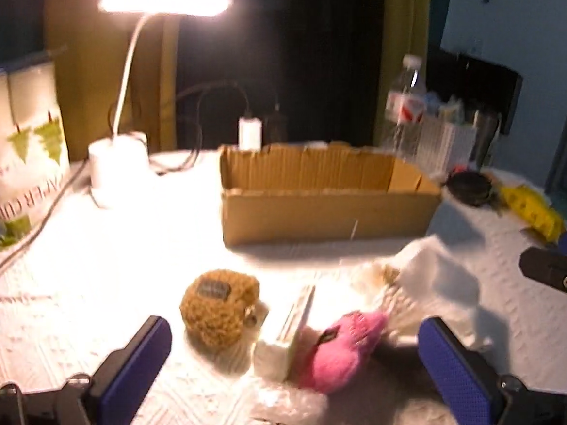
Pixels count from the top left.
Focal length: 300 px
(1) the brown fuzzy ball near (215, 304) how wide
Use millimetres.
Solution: Best guess: 51 mm.
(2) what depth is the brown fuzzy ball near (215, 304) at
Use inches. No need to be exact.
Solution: It's roughly 8 in from the lens.
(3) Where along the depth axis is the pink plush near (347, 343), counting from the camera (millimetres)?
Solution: It's 179 mm away.
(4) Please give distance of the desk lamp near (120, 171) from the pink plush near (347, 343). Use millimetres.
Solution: Best guess: 370 mm.
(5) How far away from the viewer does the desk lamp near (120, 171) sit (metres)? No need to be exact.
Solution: Around 0.36 m.
